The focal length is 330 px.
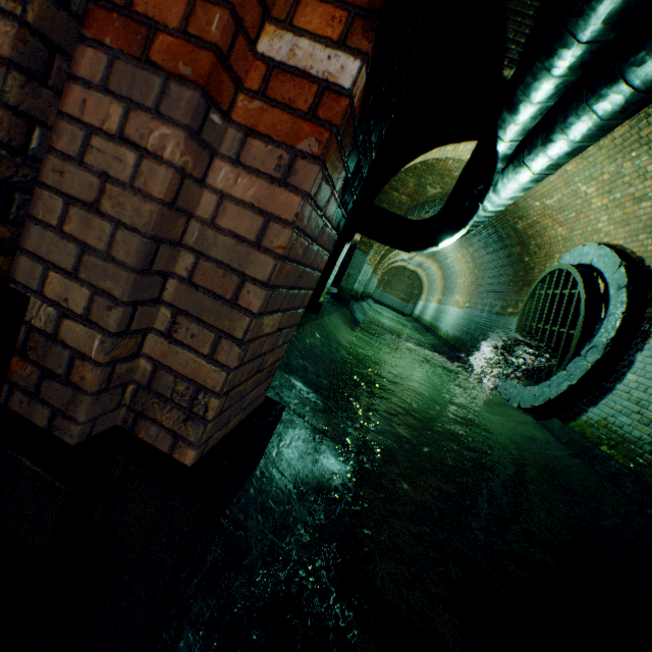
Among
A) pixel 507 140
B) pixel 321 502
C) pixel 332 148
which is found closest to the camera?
pixel 332 148

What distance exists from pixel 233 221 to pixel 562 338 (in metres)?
6.63

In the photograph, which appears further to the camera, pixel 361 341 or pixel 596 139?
pixel 361 341

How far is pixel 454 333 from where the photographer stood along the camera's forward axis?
1429 centimetres

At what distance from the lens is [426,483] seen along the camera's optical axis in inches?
115

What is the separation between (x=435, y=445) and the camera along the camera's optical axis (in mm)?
3887

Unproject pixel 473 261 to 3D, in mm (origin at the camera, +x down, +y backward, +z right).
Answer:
(-2786, -14039, 6340)

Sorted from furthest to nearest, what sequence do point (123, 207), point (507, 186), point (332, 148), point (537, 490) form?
point (507, 186)
point (537, 490)
point (332, 148)
point (123, 207)

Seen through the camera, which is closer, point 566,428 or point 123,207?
point 123,207

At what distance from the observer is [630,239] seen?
5301 millimetres

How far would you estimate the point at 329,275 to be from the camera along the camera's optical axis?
6035 millimetres

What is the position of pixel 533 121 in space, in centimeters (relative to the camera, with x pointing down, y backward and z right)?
(-277, -443, 281)

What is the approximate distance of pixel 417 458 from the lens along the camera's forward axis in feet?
10.9

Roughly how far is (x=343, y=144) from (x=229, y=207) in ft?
1.31

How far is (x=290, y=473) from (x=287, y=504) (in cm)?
24

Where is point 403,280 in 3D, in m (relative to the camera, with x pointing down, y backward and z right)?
(-4.86, -34.97, 8.36)

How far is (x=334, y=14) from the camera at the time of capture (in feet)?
2.79

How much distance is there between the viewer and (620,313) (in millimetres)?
4836

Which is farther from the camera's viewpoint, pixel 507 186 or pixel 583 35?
pixel 507 186

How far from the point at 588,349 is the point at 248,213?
6111 mm

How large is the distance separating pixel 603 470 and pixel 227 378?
5209 millimetres

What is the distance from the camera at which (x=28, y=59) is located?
30.7 inches

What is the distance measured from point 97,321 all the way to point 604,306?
6701 millimetres
